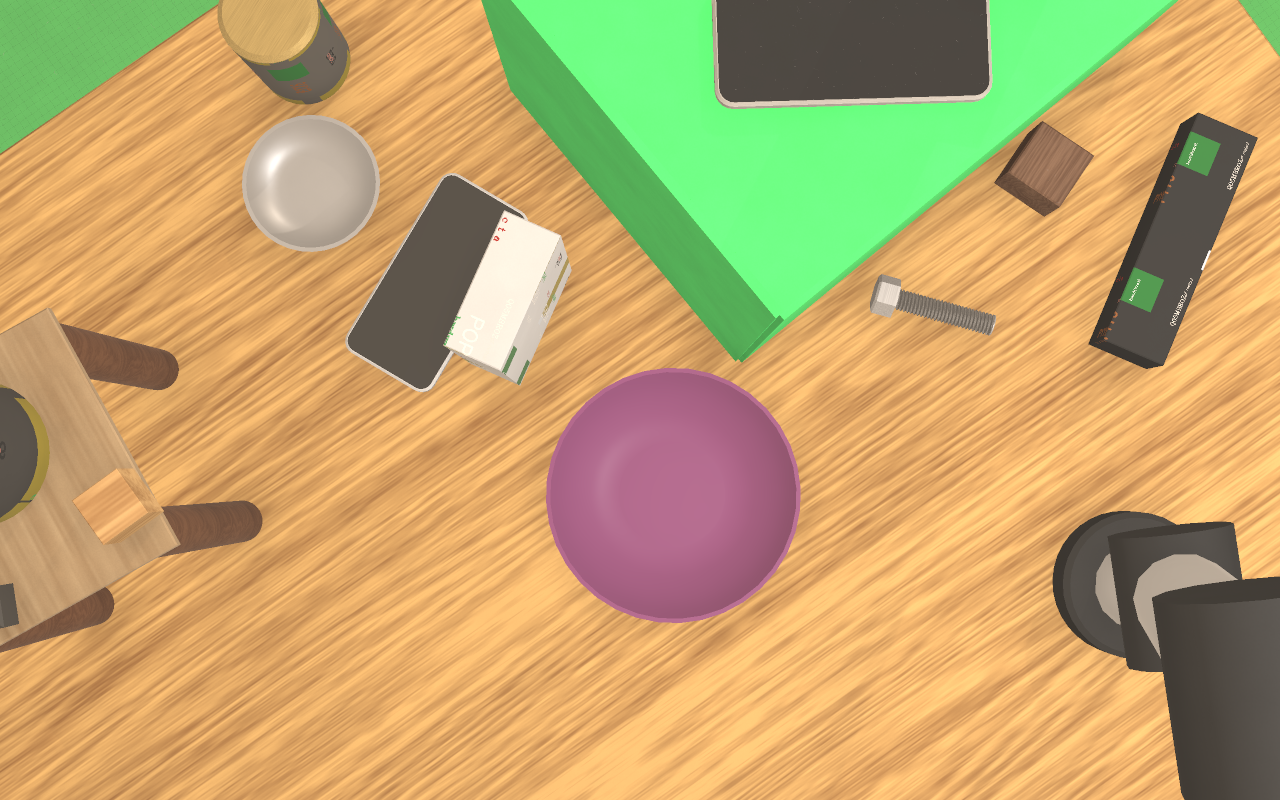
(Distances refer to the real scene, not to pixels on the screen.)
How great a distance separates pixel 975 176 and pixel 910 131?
336mm

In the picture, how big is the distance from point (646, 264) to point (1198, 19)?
44.2 cm

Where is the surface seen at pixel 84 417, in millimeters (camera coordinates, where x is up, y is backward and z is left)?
(-10, -885, 319)

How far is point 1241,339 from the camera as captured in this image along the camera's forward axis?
111.7 cm

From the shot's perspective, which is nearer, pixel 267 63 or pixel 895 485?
pixel 267 63

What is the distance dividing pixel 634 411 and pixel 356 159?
0.889ft

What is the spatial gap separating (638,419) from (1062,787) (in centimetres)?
40.1

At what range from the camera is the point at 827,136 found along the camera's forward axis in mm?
803

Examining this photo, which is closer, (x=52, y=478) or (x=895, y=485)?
(x=52, y=478)

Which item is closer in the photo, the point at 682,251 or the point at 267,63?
the point at 682,251

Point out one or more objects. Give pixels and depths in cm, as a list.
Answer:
- box (1173,241): 108.2 cm
- can (288,46): 100.1 cm

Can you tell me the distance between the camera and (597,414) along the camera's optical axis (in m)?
1.087

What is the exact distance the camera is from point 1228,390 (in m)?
1.115

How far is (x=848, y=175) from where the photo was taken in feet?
2.631

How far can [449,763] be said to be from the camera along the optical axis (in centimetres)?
110.1

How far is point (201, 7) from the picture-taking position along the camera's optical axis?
198.2cm

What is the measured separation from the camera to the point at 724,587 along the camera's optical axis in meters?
1.085

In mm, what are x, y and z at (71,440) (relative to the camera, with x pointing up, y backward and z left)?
(-23, -884, 326)
